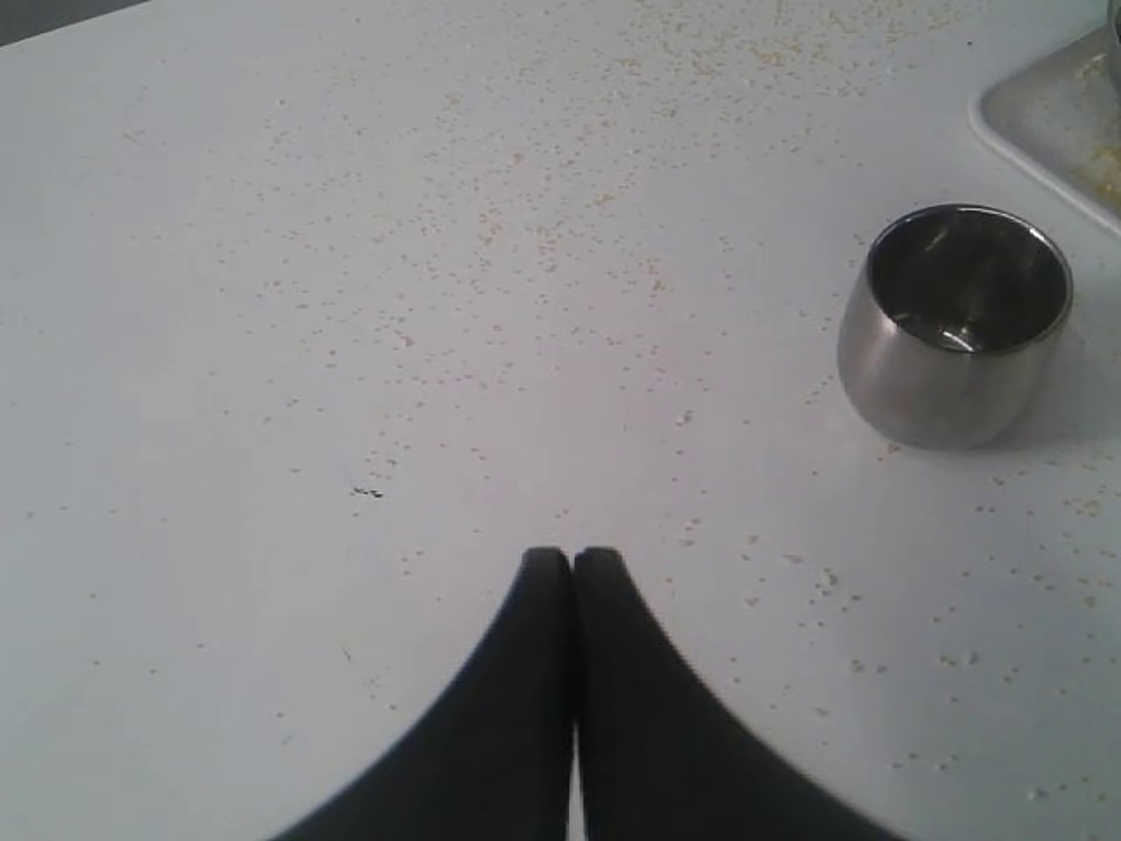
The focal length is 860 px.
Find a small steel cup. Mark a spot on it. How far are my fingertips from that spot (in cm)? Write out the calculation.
Where the fingertips would meet: pixel (570, 611), depth ≈ 12.0 cm
Small steel cup: pixel (958, 305), depth ≈ 34.1 cm
Ahead = object depth - fingertip depth = 34.1 - 12.0 = 22.1 cm
Right of the fingertips ≈ 15.6 cm
Down from the fingertips ≈ -6.2 cm
Total distance = √(ahead² + right² + down²) = √(22.1² + 15.6² + (-6.2)²) = 27.8 cm
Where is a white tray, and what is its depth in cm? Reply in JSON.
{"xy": [1048, 118], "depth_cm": 42.8}
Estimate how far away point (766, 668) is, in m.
0.311
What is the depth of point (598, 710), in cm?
7.9
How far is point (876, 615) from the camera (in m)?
0.315
